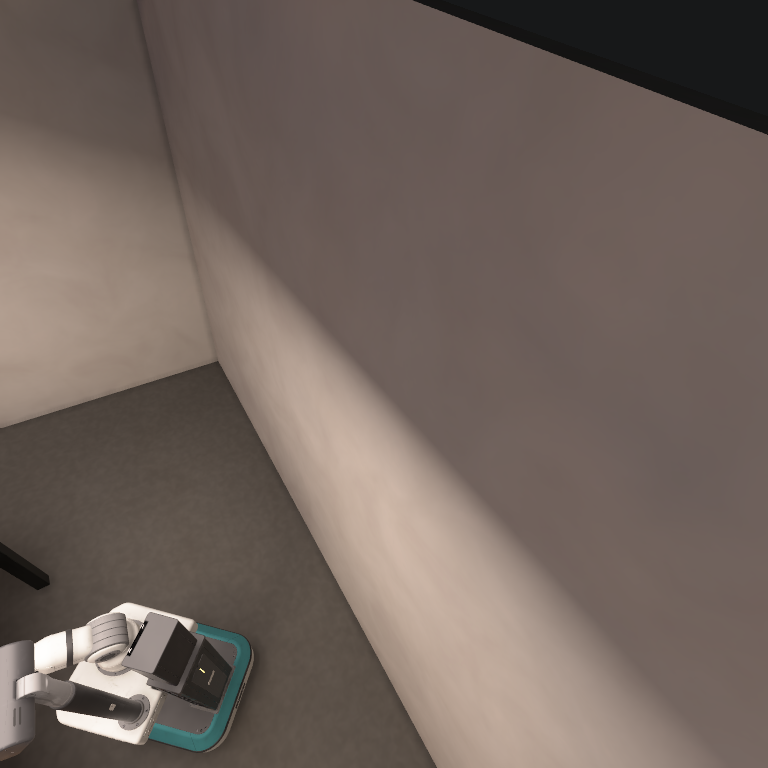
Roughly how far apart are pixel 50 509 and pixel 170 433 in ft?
2.599

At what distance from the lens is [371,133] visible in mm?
792

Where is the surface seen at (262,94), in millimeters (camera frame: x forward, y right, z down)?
(1121, -326, -777)

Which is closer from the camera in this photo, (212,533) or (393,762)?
(393,762)

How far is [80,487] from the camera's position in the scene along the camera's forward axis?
8.758ft

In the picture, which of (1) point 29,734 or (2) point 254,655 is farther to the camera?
(2) point 254,655

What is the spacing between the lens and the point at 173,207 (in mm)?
2504

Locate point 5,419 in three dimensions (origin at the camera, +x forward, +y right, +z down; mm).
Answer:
(2835, -2567, 241)

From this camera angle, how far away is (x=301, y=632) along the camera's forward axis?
91.00 inches

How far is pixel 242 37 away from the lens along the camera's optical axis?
3.626ft

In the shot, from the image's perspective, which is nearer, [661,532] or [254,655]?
[661,532]

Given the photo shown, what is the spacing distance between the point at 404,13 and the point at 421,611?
1587 millimetres

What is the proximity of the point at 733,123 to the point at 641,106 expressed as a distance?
8.7 centimetres

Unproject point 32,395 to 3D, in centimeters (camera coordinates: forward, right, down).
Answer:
(282.4, -237.5, 7.8)

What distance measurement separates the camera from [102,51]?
74.33 inches

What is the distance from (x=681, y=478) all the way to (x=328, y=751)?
230.7cm

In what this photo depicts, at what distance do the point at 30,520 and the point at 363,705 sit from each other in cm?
220.3

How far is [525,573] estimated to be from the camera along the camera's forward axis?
0.860 meters

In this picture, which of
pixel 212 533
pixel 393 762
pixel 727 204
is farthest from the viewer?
pixel 212 533

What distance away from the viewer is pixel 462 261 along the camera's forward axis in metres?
0.705

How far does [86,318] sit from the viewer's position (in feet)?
8.761

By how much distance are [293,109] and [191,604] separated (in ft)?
8.064

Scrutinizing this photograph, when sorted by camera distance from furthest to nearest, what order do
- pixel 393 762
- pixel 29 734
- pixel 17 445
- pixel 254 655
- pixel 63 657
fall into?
pixel 17 445 → pixel 254 655 → pixel 393 762 → pixel 63 657 → pixel 29 734
